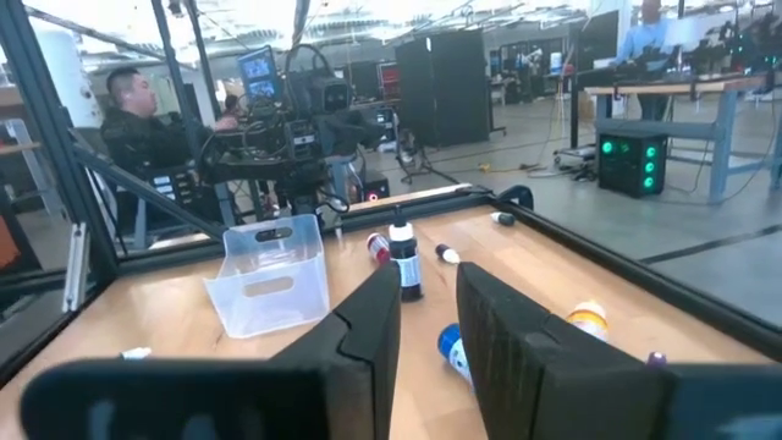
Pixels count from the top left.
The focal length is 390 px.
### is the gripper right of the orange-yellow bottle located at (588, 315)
no

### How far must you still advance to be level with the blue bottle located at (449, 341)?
approx. 197 mm

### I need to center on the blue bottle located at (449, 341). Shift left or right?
right

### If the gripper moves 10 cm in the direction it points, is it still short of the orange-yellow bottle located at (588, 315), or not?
yes

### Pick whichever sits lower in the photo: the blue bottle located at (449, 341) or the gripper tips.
the blue bottle located at (449, 341)

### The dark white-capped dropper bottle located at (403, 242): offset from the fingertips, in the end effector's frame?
3 mm to the right, then 133 mm down, then 331 mm forward

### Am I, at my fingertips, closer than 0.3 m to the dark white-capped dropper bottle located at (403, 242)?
no

